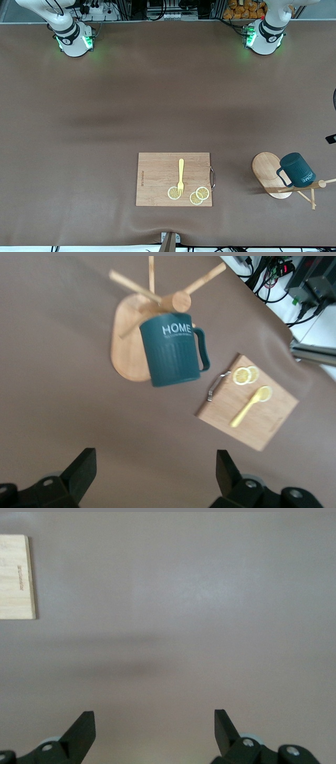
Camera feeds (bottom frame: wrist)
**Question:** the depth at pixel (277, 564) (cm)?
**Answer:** 59.2 centimeters

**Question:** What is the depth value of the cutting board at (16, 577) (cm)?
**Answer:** 58.2 centimeters

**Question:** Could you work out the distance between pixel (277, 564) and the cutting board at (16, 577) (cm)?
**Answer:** 76.4 centimeters

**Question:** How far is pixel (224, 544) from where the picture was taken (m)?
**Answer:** 0.586 meters

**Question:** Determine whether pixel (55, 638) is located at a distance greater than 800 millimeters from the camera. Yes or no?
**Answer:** no

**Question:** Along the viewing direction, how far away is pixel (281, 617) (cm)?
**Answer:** 61.5 centimeters

